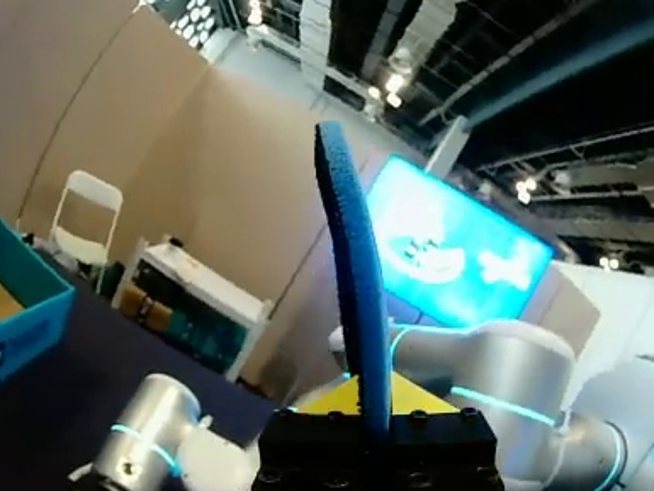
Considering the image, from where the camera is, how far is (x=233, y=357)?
187.0cm

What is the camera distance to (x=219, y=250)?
2301 millimetres

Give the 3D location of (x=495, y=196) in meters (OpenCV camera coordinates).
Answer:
(3.529, -1.045, 6.953)

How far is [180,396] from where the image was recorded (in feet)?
1.438

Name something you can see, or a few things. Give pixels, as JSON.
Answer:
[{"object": "insole", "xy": [352, 282]}]

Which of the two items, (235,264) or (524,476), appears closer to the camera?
(524,476)

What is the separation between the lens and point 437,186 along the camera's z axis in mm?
1790

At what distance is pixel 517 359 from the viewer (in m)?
0.296

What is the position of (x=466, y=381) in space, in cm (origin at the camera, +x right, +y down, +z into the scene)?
(13.9, 14.2, 33.1)

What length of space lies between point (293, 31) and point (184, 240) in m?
5.642

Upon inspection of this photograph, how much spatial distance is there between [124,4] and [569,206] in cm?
740.7

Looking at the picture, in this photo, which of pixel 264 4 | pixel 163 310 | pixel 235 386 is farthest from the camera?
pixel 264 4

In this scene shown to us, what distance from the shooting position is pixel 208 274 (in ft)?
6.524

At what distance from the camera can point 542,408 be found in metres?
0.274

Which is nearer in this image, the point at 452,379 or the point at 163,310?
the point at 452,379

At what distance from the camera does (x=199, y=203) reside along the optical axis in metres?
2.320

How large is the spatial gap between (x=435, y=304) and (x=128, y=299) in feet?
5.335

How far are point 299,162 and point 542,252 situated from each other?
157.6cm
